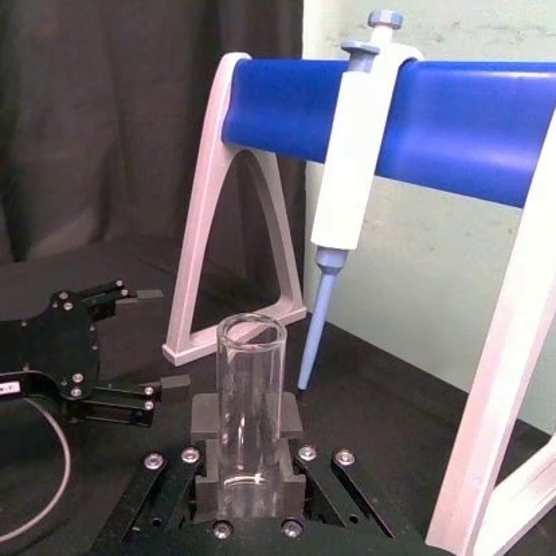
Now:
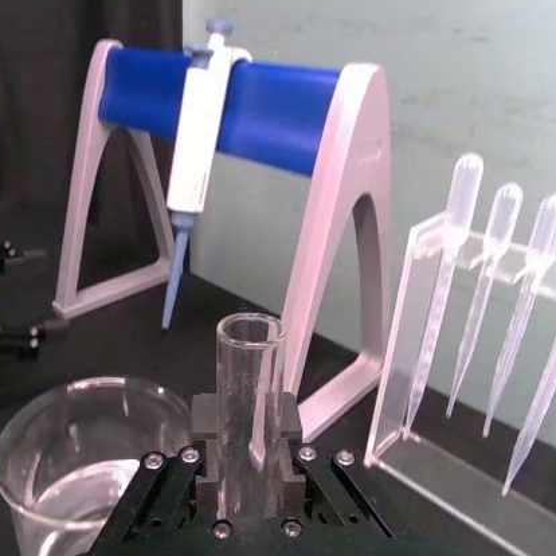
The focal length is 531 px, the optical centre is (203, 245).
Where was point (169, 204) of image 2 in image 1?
[313, 238]
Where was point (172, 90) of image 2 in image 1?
[315, 102]
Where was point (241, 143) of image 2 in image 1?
[411, 163]
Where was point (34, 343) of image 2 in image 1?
[149, 404]
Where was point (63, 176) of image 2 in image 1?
[173, 205]
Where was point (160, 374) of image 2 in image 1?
hidden
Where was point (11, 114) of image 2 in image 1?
[123, 141]
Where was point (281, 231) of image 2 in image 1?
[411, 268]
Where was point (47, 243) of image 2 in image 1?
[159, 279]
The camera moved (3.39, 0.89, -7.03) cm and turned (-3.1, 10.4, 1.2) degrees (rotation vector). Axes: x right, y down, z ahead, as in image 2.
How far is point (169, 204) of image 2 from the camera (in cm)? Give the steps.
Match in image 1: (313, 238)
Lens distortion: small
With the camera's turn undone = (313, 238) rotated by (3.1, -10.4, -1.2) degrees = (215, 208)
Shift in x = 215 - 169 = 46 px
Pixels from centre = 215 - 203 = 12 px
Depth = (focal length × move right - pixels from centre × move ahead) / shift = (531 × 3.39 - 12 × (-7.03)) / 46 = (1800.09 - (-84.36)) / 46 = 1884.45 / 46 = 41.0 cm
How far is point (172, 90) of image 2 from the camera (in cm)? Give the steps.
Match in image 1: (315, 102)
Lens distortion: small
With the camera's turn undone = (315, 102) rotated by (3.1, -10.4, -1.2) degrees = (215, 73)
Shift in x = 215 - 172 = 43 px
Pixels from centre = 215 - 203 = 12 px
Depth = (focal length × move right - pixels from centre × move ahead) / shift = (531 × 3.39 - 12 × (-7.03)) / 43 = (1800.09 - (-84.36)) / 43 = 1884.45 / 43 = 43.8 cm
